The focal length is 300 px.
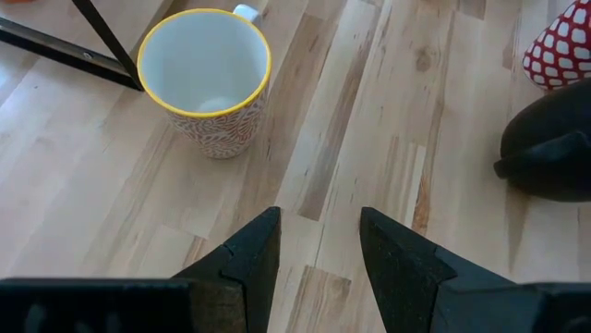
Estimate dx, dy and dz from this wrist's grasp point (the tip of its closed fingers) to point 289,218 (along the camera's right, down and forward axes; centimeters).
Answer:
(-1.8, 2.7, 16.7)

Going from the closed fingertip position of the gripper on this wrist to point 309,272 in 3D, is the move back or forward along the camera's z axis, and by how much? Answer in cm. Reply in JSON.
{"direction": "forward", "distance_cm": 15.5}

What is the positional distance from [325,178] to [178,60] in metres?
0.163

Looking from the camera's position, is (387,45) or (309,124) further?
(387,45)

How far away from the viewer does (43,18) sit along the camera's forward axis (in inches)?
10.05

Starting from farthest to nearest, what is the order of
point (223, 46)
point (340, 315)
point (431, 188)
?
point (431, 188) → point (340, 315) → point (223, 46)

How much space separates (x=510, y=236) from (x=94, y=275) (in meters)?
0.385

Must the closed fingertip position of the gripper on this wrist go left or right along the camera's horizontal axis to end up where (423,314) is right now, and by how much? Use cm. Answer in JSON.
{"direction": "right", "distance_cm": 1.8}

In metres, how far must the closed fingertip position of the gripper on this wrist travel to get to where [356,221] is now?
0.183

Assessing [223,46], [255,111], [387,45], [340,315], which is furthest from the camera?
[387,45]

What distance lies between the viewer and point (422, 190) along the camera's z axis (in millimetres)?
302

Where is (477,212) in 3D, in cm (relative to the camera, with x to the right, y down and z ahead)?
(18.4, 4.4, 30.3)

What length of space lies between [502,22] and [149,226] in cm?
48.7

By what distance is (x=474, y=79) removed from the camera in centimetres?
35.5

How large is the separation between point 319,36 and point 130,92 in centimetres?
21.2

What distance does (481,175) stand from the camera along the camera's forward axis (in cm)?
31.7

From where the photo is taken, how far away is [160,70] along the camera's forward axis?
207 millimetres

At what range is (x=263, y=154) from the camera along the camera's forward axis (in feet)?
0.958

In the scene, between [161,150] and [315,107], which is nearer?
[161,150]

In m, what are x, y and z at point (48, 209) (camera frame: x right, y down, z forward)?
(-0.212, 0.034, 0.252)

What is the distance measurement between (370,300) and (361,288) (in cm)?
1.3

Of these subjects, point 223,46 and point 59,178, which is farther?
point 59,178

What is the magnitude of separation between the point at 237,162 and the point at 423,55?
0.254 m

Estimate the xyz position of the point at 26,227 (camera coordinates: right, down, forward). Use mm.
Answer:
(-226, 48, 246)

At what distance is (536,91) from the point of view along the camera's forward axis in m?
0.363

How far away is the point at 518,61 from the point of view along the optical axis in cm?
37.3

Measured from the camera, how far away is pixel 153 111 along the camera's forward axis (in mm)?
291
